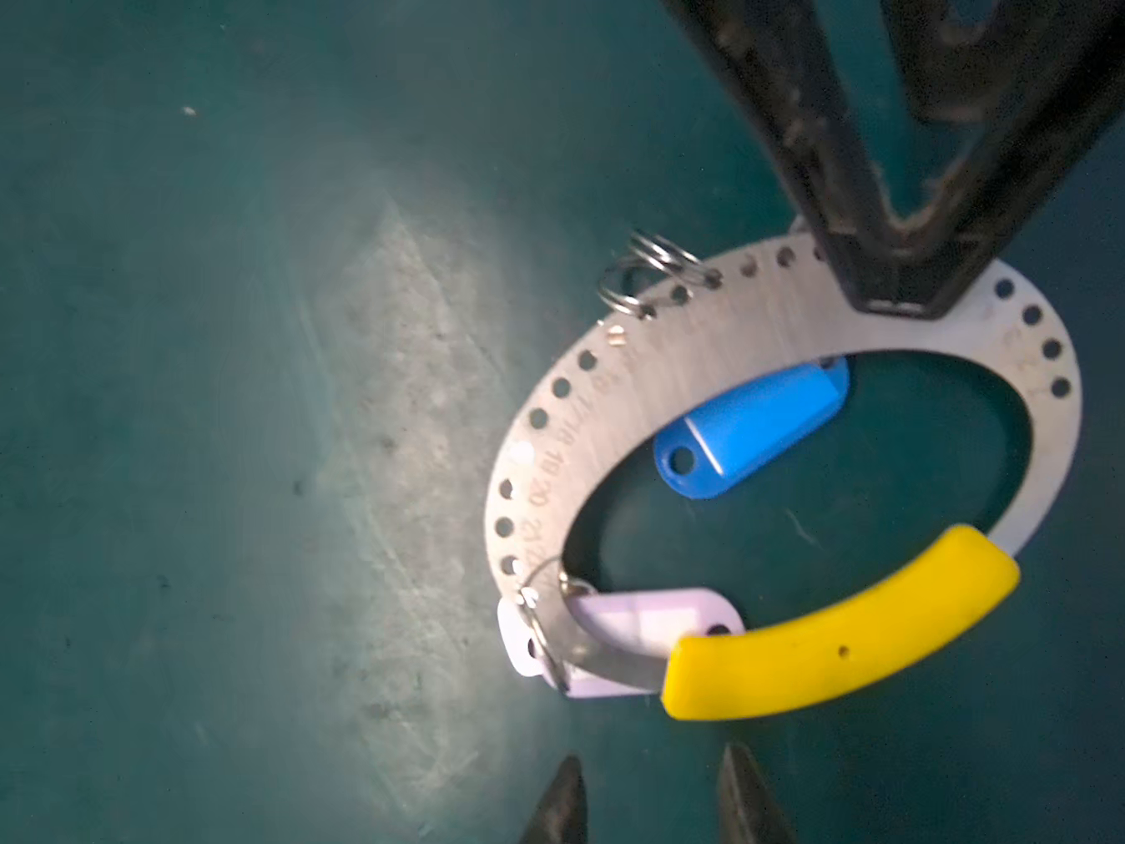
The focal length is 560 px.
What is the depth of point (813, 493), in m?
0.132
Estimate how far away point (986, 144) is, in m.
0.070
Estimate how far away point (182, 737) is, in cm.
14.8
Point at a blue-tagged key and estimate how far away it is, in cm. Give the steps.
Pixel: (718, 443)
Edge pixels: (663, 478), (848, 369)
Apparent span = √((848 − 663)² + (478 − 369)²) = 215 px
Real span ≈ 4.7 cm
Distance from the camera = focal length × real span / apparent span = 560 × 4.7 / 215 = 12.2 cm
